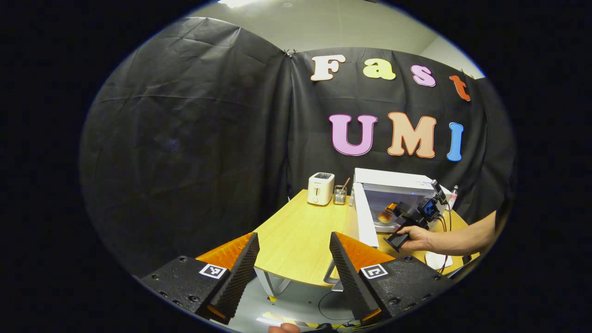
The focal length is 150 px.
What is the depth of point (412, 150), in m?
0.68
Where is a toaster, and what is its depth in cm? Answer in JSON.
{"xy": [320, 188], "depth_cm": 73.9}
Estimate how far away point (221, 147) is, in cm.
57.8
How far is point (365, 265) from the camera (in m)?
0.07
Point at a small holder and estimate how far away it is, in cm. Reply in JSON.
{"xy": [340, 194], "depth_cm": 77.9}
